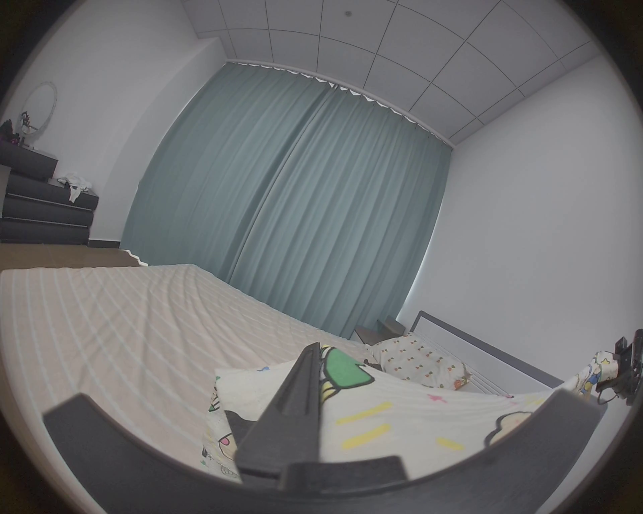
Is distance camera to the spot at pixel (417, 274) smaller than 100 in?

Yes.

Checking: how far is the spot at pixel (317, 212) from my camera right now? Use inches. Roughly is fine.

61

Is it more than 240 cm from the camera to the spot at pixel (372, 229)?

No.

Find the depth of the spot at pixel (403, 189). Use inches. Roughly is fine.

65

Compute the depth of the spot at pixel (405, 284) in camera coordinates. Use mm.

1670

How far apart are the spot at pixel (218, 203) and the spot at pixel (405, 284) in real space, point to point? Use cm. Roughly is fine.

202

